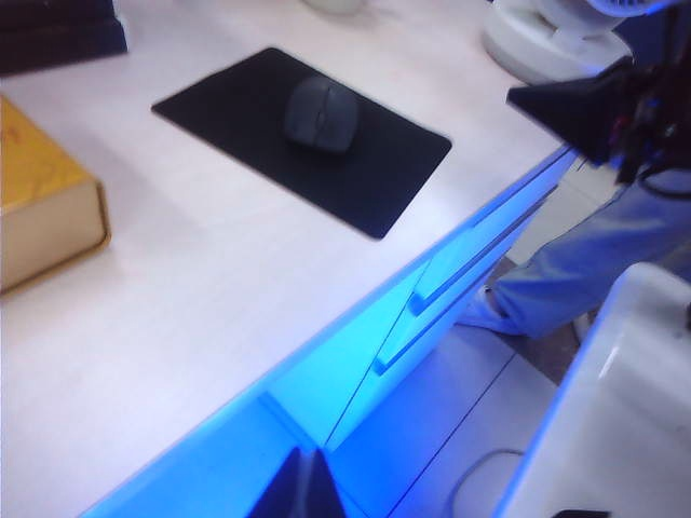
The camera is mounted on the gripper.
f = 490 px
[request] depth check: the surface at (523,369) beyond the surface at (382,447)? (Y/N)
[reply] Y
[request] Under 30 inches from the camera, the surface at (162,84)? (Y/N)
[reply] Y
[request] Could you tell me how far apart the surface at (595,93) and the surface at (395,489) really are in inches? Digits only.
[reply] 34.8
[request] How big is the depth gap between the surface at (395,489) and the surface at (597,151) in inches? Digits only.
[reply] 24.3
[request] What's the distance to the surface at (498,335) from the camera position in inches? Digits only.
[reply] 53.8
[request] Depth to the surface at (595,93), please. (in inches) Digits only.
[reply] 15.3
